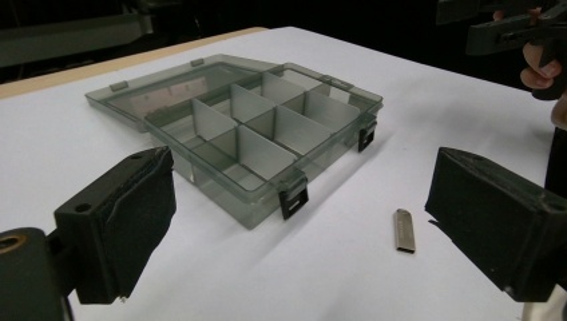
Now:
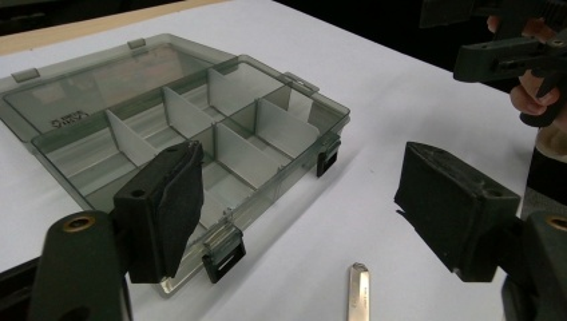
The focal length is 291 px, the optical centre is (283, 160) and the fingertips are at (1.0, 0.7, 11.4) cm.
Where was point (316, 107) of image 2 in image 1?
[353, 99]
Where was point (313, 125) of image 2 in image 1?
[354, 105]
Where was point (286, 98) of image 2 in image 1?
[327, 92]
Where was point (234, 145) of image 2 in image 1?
[293, 121]
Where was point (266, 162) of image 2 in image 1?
[321, 129]
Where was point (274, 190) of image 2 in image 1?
[327, 153]
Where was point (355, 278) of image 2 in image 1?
[399, 219]
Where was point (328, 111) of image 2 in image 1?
[363, 101]
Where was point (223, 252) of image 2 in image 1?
[294, 191]
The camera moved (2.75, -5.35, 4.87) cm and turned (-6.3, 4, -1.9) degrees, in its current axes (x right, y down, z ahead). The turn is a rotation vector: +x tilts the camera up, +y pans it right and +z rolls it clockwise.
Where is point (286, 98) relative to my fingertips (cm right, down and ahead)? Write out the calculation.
In image 1: (327, 92)
Lens distortion: small
With the camera's turn undone = (327, 92) rotated by (6.3, -4, 1.9) degrees = (310, 59)
Shift in y = 59 - 98 = -39 px
Pixels from centre = 59 - 160 = -101 px
Depth = (focal length * move down - pixels from centre * move ahead) / shift = (291 * (-5.35) - (-101) * 4.87) / (-39) = (-1556.85 - (-491.87)) / (-39) = -1064.98 / (-39) = 27.3 cm
Right of the camera = (x - centre x) * depth / focal length = (286 - 283) * 27.3 / 291 = 0.3 cm
Down from the camera = (y - centre y) * depth / focal length = (98 - 160) * 27.3 / 291 = -5.8 cm
From the fingertips = (right, down, depth) - fingertips = (0.3, -5.8, 27.3) - (1.0, 0.7, 11.4) = (-0.7, -6.5, 15.9) cm
Between the fingers? no
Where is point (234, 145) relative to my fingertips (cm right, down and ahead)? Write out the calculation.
In image 1: (293, 121)
Lens distortion: small
With the camera's turn undone = (293, 121) rotated by (6.3, -4, 1.9) degrees = (275, 88)
Shift in y = 88 - 145 = -57 px
Pixels from centre = 88 - 160 = -72 px
Depth = (focal length * move down - pixels from centre * move ahead) / shift = (291 * (-5.35) - (-72) * 4.87) / (-57) = (-1556.85 - (-350.64)) / (-57) = -1206.21 / (-57) = 21.2 cm
Right of the camera = (x - centre x) * depth / focal length = (234 - 283) * 21.2 / 291 = -3.6 cm
Down from the camera = (y - centre y) * depth / focal length = (145 - 160) * 21.2 / 291 = -1.1 cm
From the fingertips = (right, down, depth) - fingertips = (-3.6, -1.1, 21.2) - (1.0, 0.7, 11.4) = (-4.6, -1.8, 9.8) cm
Between the fingers? no
